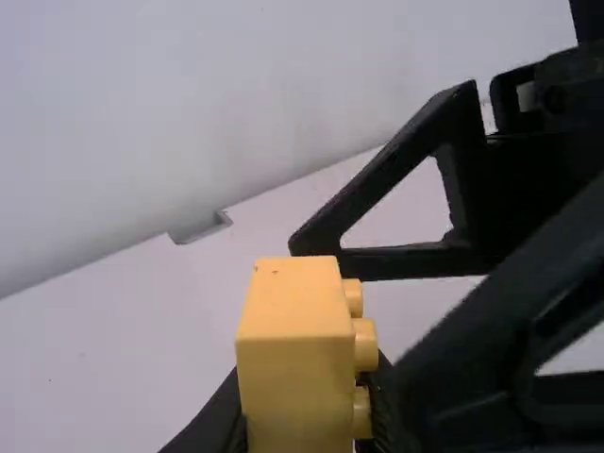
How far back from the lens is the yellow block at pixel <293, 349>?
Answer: 6 centimetres.
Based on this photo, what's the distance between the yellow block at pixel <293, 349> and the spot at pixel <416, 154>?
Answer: 8 centimetres.
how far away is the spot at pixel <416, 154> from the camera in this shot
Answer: 11 centimetres.
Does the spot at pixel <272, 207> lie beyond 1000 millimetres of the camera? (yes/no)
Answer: No.
